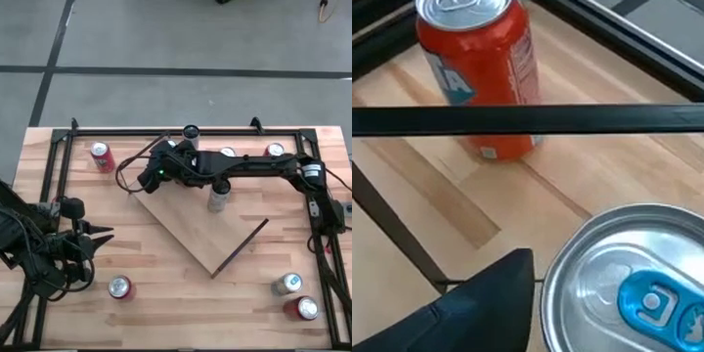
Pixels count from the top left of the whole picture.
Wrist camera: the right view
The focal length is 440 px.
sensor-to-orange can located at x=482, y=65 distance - 27 cm.
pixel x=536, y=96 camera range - 33 cm.
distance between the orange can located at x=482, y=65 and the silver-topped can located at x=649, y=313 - 21 cm.
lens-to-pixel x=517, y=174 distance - 34 cm.
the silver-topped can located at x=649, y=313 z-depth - 9 cm.
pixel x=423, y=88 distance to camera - 41 cm.
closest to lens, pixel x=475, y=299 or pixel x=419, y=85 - Pixel x=475, y=299.
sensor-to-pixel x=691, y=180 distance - 32 cm.
